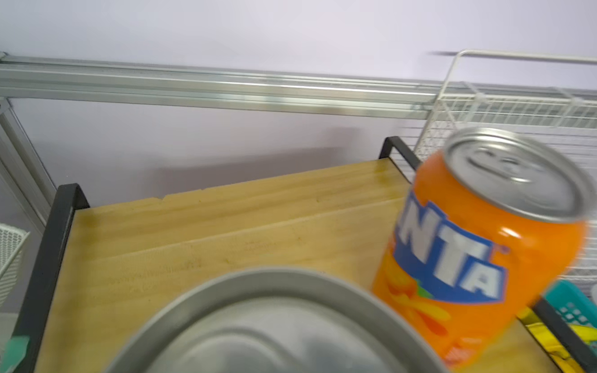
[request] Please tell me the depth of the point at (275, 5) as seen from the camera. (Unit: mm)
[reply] 277 mm
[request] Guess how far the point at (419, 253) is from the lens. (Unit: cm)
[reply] 13.9 cm
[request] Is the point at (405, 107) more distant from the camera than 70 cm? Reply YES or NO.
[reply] NO
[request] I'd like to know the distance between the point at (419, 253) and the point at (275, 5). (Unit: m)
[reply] 0.243 m
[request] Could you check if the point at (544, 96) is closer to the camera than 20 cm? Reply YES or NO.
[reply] NO
